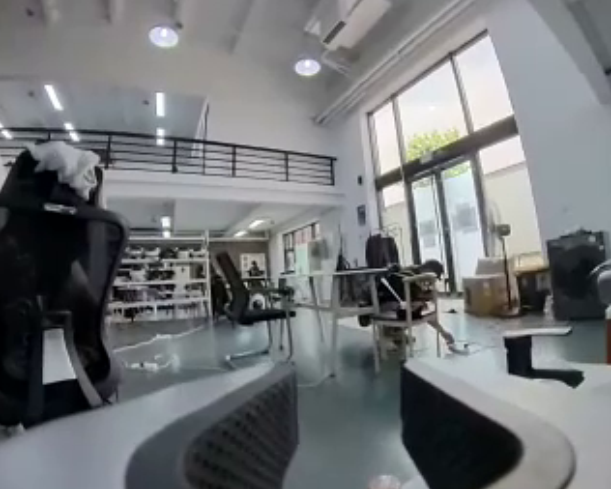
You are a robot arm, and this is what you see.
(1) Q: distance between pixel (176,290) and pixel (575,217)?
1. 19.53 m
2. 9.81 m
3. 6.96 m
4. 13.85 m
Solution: 3. 6.96 m
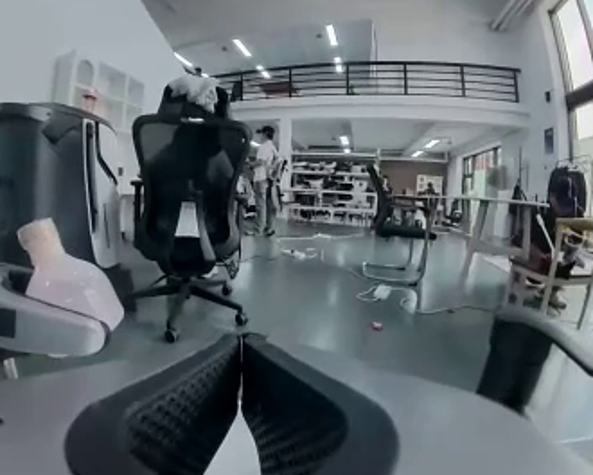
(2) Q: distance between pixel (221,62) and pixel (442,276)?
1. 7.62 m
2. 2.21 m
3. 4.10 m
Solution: 1. 7.62 m
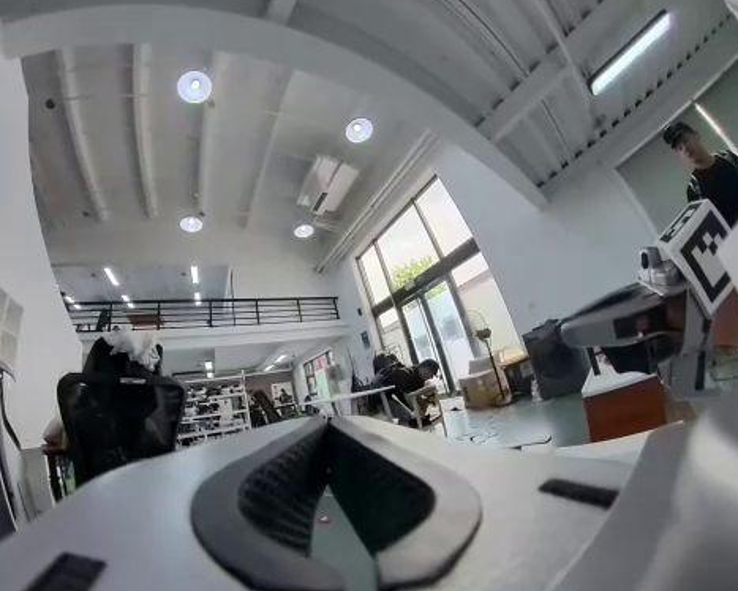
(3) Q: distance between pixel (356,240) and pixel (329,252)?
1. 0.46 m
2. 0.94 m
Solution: 2. 0.94 m
